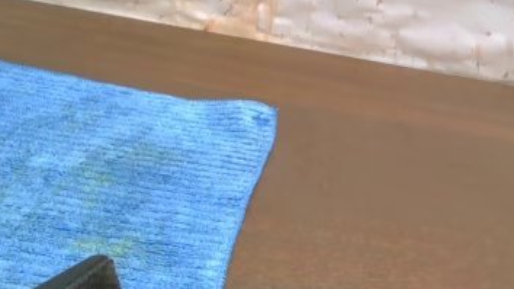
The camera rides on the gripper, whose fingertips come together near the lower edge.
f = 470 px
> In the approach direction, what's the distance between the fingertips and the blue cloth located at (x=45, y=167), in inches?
8.2 in.
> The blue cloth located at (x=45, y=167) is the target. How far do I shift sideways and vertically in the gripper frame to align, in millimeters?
224 mm to the left; 120 mm down.
